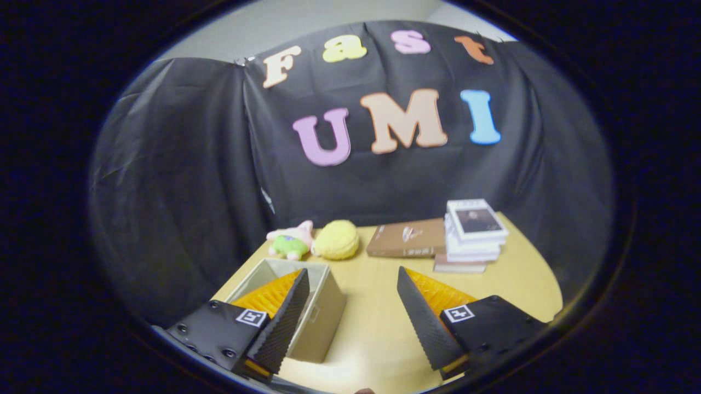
Please report the distance between the lens and the wooden table seen at column 378, row 329. Answer: around 32.8 centimetres
am i right that the spot at pixel column 348, row 268 is further from camera than the spot at pixel column 389, row 195 Answer: no
How far back from the lens is the yellow plush? Answer: around 60.7 centimetres
Looking at this photo, what's the depth of the spot at pixel column 216, row 138? Answer: around 68.7 centimetres
